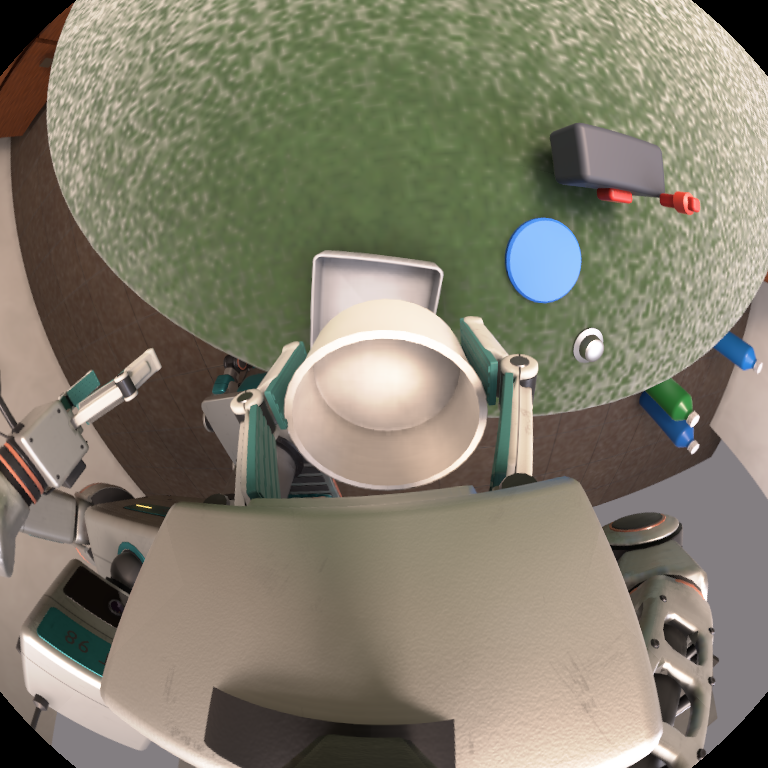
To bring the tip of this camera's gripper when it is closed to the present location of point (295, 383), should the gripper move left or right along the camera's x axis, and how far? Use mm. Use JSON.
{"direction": "left", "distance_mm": 40}

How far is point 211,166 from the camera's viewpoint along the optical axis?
23.6cm

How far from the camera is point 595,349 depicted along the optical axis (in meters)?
0.328

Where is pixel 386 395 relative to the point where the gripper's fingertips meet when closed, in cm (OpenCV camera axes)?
(0.3, 2.4, 2.8)

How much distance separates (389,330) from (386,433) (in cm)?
10.9

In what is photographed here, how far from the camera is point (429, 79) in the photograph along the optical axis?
18.9 centimetres

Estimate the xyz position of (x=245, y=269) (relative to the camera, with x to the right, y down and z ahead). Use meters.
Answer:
(-0.164, -0.136, 0.308)

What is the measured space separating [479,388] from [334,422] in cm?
10.5

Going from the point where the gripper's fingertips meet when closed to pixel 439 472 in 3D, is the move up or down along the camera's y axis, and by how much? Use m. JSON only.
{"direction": "down", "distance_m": 0.068}

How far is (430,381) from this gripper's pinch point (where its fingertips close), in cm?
4.1

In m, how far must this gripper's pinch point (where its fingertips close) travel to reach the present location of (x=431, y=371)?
0.037

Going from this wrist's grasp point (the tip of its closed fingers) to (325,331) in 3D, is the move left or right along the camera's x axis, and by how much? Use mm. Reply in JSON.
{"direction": "left", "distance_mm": 30}

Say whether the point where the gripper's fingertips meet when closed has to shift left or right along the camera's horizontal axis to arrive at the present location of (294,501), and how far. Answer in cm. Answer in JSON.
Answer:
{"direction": "left", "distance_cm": 2.0}

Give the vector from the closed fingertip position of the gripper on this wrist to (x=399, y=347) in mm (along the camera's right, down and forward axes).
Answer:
(11, -6, 9)

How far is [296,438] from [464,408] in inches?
3.86

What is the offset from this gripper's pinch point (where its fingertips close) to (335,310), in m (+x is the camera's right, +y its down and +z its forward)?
(-0.055, -0.069, 0.162)

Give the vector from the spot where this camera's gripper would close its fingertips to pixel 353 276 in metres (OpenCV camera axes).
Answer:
(-0.033, -0.102, 0.140)

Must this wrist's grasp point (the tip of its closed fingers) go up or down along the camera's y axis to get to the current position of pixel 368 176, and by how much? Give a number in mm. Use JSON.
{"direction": "up", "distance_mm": 198}

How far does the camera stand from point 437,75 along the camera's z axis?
18.6cm

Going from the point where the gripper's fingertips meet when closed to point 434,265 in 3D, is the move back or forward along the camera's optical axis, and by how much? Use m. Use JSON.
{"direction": "forward", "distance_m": 0.109}
